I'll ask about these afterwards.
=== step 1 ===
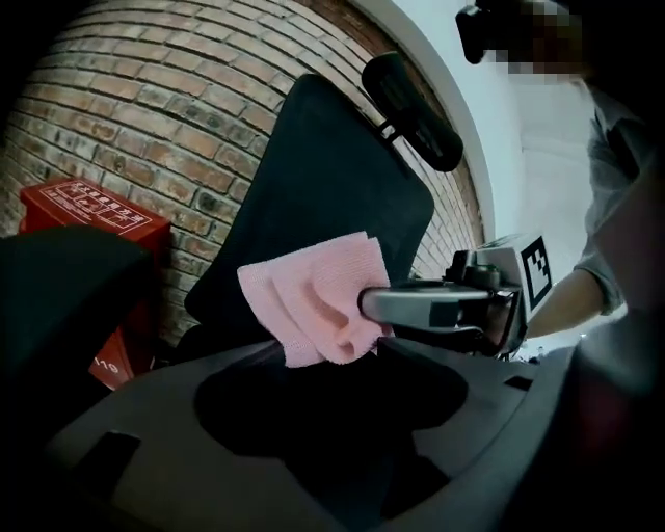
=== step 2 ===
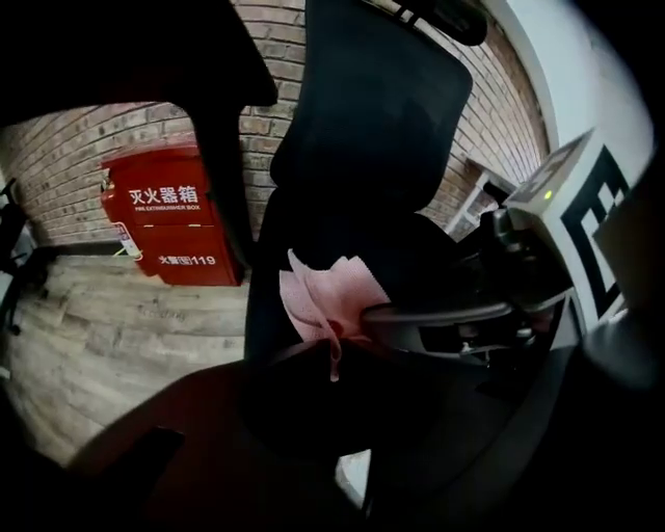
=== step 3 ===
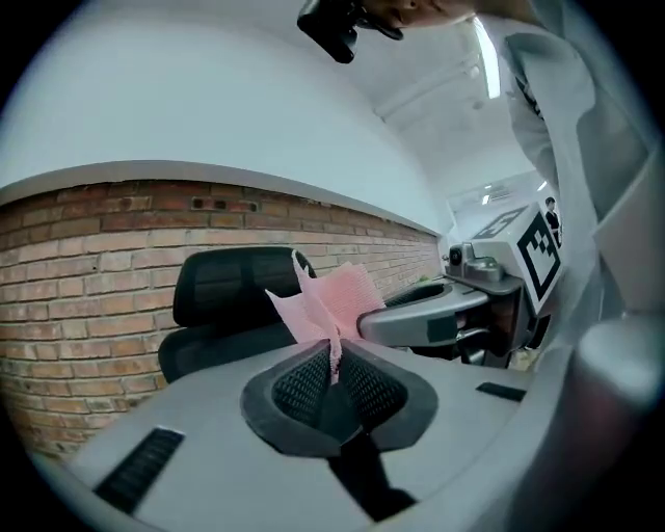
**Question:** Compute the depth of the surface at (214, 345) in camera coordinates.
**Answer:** Estimated at 0.321 m.

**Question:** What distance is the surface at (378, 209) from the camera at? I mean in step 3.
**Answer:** That's 0.976 m.

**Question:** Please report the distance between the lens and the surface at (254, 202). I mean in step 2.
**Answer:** The camera is 0.538 m from the surface at (254, 202).

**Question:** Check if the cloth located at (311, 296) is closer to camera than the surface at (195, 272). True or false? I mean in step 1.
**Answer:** true

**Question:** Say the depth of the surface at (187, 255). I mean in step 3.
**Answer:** Estimated at 0.376 m.

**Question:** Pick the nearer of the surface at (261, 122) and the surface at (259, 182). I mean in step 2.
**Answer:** the surface at (261, 122)

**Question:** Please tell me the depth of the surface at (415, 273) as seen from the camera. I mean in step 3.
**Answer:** 1.534 m.

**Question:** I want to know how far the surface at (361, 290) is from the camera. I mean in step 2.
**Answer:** It's 0.138 m away.

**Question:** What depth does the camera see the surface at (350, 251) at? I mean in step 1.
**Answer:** Approximately 0.122 m.

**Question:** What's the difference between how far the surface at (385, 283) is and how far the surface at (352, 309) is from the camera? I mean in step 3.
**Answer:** The surface at (385, 283) is farther by 0.948 m.

